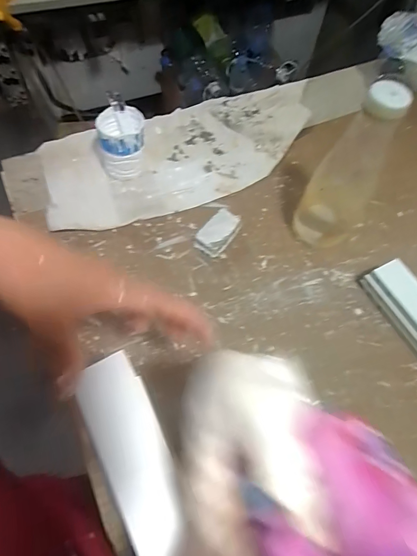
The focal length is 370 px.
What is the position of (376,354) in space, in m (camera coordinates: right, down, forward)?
(0.206, 0.093, 0.455)

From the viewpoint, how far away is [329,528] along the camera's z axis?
136 millimetres

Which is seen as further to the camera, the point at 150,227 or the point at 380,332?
the point at 150,227

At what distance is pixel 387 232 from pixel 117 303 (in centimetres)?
45.7

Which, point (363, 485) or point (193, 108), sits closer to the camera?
point (363, 485)

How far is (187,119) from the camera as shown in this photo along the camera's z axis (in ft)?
2.066

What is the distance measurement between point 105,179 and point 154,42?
3.488ft

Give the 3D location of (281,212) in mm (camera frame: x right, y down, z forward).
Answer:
(110, -99, 549)

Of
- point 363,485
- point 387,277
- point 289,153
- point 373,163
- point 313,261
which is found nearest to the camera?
point 363,485

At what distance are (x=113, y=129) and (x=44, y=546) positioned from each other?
1.641 ft

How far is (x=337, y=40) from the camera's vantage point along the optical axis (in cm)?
130.9

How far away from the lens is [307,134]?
63.3 centimetres

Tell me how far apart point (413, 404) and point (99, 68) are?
1.556m

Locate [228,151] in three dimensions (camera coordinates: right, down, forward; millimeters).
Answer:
(33, -209, 598)

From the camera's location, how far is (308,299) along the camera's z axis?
1.587 feet

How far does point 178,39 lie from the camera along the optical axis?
4.333ft

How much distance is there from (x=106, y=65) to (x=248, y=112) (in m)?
1.057

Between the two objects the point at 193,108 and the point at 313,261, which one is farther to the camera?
the point at 193,108

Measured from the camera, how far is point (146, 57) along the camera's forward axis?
1410mm

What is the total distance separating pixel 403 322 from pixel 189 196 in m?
0.337

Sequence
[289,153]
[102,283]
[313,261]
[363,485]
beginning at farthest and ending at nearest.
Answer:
1. [289,153]
2. [313,261]
3. [102,283]
4. [363,485]

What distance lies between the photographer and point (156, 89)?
1.550 metres

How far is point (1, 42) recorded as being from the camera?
0.957m
